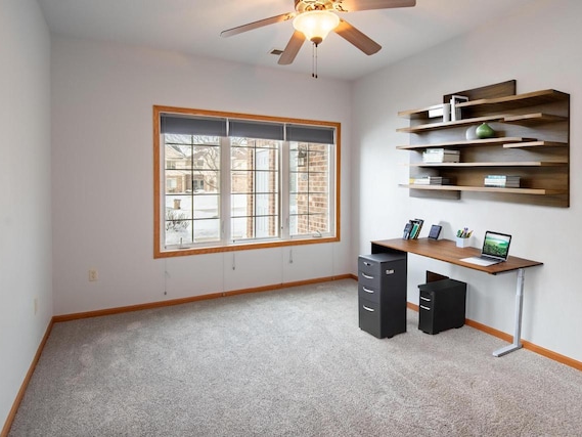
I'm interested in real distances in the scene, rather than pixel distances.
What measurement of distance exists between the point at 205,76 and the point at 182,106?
438 millimetres

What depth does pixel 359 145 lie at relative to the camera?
16.9 feet

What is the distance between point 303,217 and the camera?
17.1 ft

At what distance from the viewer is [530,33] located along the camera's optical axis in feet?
10.3

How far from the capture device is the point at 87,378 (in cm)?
273

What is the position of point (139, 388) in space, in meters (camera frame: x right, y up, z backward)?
(-0.99, -1.11, -2.60)

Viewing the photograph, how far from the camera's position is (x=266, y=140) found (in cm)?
489

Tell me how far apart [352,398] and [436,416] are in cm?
49

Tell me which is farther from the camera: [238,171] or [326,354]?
[238,171]

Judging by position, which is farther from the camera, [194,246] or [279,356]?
[194,246]

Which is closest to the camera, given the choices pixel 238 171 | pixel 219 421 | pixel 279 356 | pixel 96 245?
pixel 219 421

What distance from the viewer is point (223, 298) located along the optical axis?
14.9 feet

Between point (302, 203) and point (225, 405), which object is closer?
point (225, 405)

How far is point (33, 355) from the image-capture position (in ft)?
9.45

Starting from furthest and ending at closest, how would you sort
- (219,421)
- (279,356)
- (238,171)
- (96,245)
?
(238,171)
(96,245)
(279,356)
(219,421)

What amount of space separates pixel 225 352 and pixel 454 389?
1.68 metres

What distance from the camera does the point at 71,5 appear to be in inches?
122

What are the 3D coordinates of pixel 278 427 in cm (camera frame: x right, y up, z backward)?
(-7, -115, -219)

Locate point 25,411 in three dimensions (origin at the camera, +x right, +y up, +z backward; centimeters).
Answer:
(-156, -113, -233)

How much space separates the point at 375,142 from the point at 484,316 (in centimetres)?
232

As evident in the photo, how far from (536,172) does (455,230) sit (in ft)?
3.13

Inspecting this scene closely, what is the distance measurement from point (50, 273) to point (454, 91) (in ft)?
13.7

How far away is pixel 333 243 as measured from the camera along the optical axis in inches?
210
